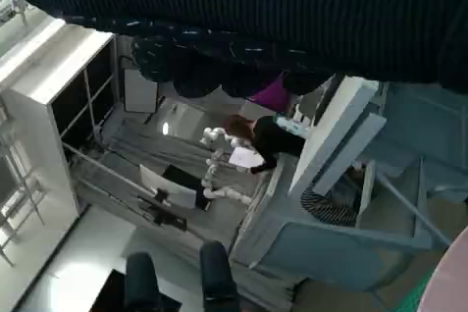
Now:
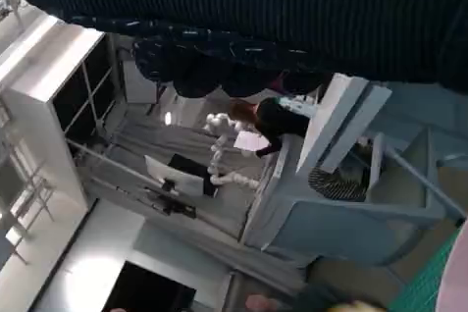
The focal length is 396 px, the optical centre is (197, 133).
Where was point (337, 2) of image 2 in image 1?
on the gripper
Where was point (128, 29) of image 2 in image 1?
on the gripper
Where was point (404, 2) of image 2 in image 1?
on the gripper
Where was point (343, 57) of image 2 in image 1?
on the gripper
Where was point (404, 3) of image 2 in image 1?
on the gripper
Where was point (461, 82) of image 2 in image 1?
on the gripper
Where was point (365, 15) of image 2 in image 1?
on the gripper
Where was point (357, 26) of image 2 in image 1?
on the gripper
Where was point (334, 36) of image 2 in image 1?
on the gripper
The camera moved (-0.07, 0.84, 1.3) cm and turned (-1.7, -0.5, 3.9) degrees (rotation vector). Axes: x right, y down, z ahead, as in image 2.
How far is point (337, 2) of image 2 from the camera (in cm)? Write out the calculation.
In image 1: it moves with the camera, so can't triangulate
Estimated depth ~ 6.4 cm
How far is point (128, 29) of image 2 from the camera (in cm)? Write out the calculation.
In image 1: it moves with the camera, so can't triangulate
Estimated depth ~ 8.5 cm
